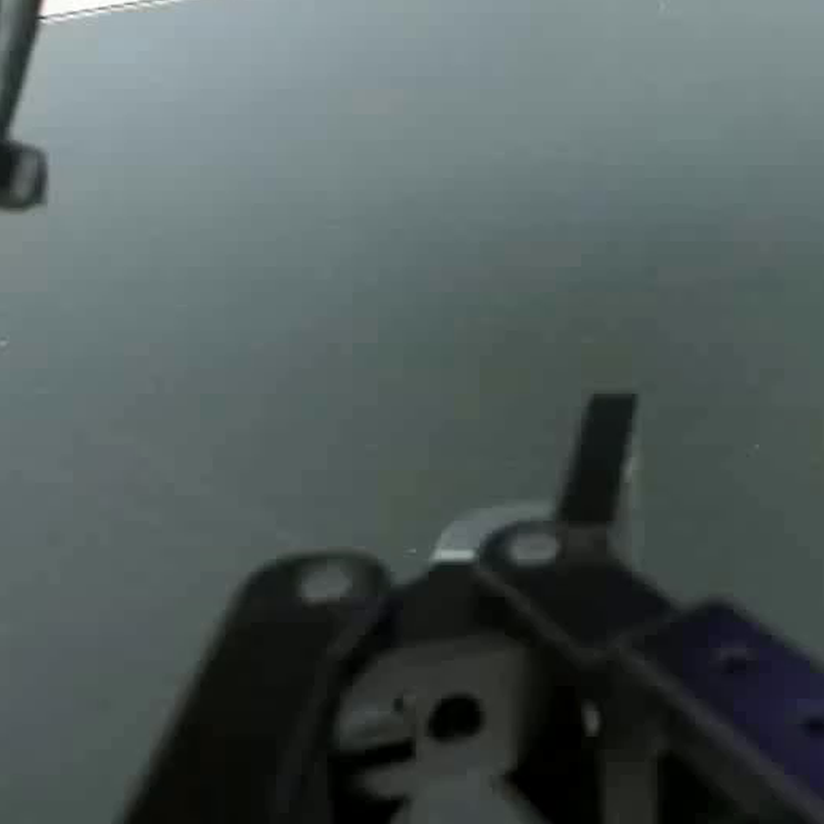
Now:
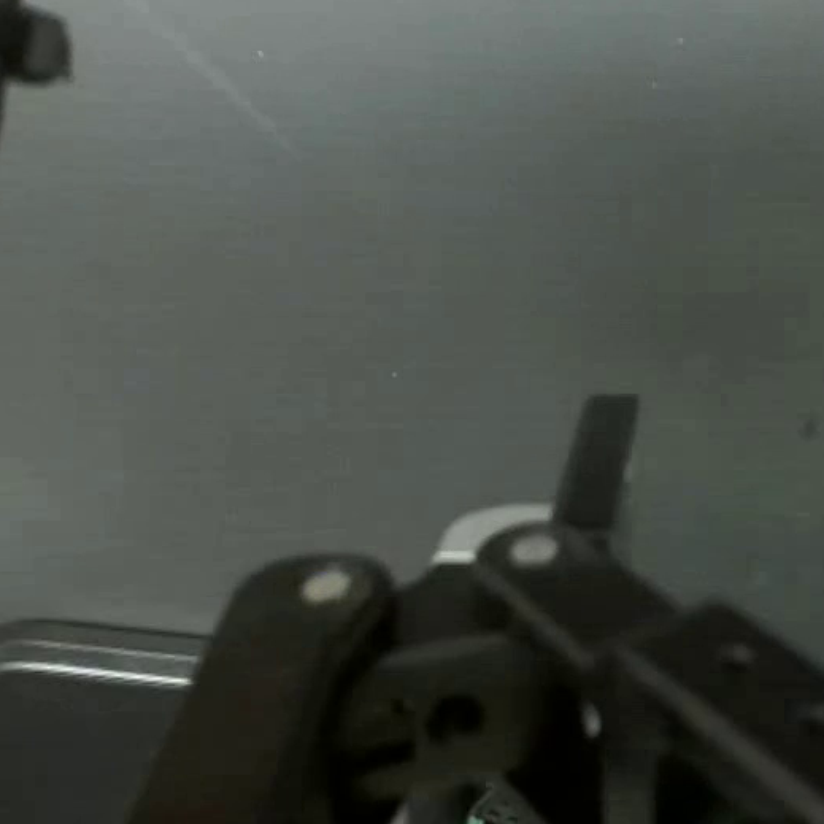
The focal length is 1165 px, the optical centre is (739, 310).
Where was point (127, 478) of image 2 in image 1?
out of view
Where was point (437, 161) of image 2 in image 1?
hidden
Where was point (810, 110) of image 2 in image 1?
out of view
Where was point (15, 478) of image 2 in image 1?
out of view
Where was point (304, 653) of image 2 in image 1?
on the gripper
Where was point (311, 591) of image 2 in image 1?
on the gripper
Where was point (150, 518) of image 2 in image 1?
out of view
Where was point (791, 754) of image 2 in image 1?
on the gripper
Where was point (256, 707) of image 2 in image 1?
on the gripper
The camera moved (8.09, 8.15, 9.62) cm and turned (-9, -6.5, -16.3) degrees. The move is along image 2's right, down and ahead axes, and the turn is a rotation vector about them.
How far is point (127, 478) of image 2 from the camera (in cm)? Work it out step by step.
In image 1: out of view, so can't triangulate
Depth by eye ≈ 50.6 cm
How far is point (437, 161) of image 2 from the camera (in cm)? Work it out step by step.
In image 1: hidden, so can't triangulate
Depth by eye ≈ 42.7 cm
